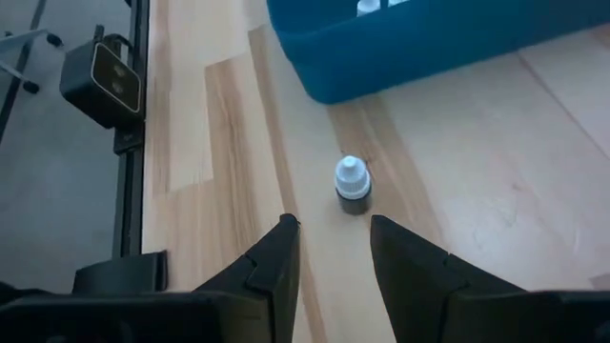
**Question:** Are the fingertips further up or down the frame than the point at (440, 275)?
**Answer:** The fingertips are further up in the frame.

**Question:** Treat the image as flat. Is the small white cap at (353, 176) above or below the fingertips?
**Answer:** The small white cap at (353, 176) appears above the fingertips in the image.

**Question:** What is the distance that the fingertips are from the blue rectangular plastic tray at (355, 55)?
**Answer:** 11.1 cm in a straight line.

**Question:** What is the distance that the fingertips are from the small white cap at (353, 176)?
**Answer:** 3.9 cm in a straight line.

